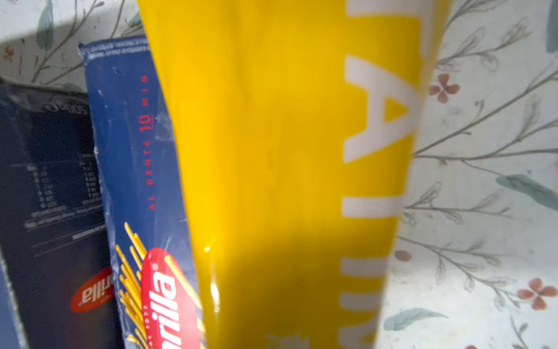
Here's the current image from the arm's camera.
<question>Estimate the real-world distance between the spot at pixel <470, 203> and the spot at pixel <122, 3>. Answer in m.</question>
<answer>0.219</answer>
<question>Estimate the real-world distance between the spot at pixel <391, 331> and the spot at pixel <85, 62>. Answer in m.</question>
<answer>0.202</answer>
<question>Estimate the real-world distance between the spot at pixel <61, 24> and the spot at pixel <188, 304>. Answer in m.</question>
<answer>0.185</answer>
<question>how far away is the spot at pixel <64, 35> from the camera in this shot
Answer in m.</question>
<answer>0.169</answer>
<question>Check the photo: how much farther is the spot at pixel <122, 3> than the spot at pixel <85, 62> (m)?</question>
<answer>0.034</answer>
